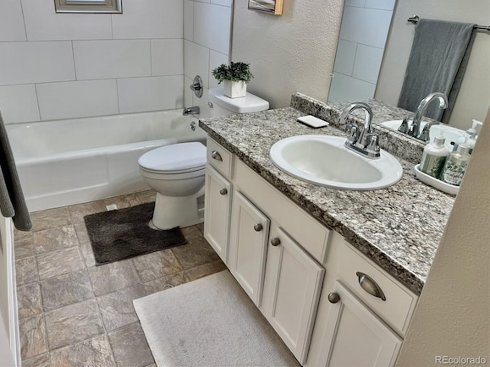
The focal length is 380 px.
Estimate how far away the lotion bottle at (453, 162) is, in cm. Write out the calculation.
Opposite edges: (466, 138), (448, 184)
True size ≈ 15.6 cm
Size in pixels = √((466 - 448)² + (184 - 138)²) = 49 px
Depth = focal length × true size / size in pixels = 380 × 15.6 / 49 = 121.0 cm
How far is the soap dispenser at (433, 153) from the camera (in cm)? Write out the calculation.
Opposite edges: (442, 132), (425, 173)
True size ≈ 14.7 cm
Size in pixels = √((442 - 425)² + (173 - 132)²) = 44 px
Depth = focal length × true size / size in pixels = 380 × 14.7 / 44 = 127.0 cm
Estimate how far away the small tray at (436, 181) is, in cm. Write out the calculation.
Opposite edges: (414, 170), (457, 193)
True size ≈ 16.2 cm
Size in pixels = √((457 - 414)² + (193 - 170)²) = 49 px
Depth = focal length × true size / size in pixels = 380 × 16.2 / 49 = 125.6 cm
